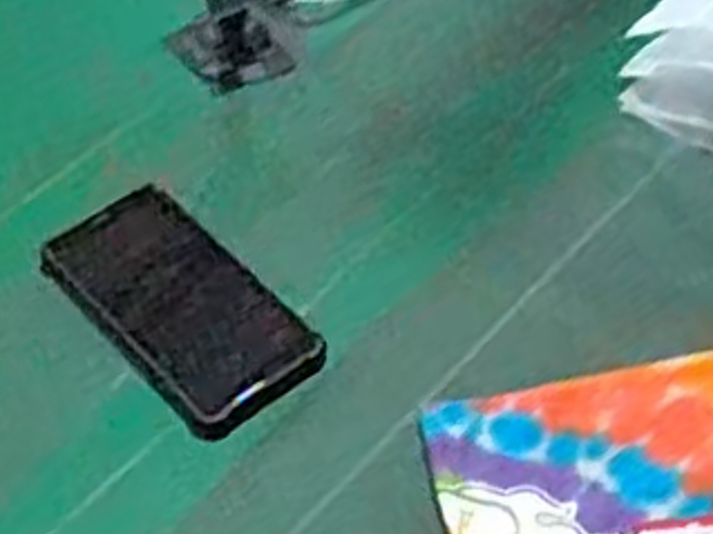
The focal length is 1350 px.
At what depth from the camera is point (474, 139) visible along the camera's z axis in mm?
812

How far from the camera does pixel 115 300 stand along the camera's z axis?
2.371 feet

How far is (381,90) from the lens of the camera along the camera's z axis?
84.1 centimetres

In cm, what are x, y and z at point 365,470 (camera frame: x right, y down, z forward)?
(0.4, 9.7, 64.3)

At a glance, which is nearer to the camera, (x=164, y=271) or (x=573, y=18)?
(x=164, y=271)

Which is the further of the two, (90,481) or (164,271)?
(164,271)

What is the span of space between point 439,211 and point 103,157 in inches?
7.84

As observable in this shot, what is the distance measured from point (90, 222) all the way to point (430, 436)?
23.9 cm

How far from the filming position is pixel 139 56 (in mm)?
870

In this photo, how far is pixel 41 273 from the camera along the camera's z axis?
29.02 inches

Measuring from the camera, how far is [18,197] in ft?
2.545

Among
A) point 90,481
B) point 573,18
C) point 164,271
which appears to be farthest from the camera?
point 573,18

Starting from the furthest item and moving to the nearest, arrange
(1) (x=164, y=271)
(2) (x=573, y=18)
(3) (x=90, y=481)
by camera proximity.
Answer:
(2) (x=573, y=18) → (1) (x=164, y=271) → (3) (x=90, y=481)

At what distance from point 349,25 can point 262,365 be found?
280 mm

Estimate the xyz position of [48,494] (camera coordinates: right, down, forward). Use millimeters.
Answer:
(-153, 113, 659)

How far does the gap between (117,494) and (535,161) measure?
317mm

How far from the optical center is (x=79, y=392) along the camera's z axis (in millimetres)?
691

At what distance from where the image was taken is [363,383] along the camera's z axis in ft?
2.239

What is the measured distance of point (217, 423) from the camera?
673 mm

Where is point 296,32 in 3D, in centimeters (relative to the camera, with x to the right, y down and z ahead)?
(-3.9, -15.1, 86.7)

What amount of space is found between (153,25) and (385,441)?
376mm

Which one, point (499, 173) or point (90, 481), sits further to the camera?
point (499, 173)

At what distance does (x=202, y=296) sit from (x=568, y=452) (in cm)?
21.1
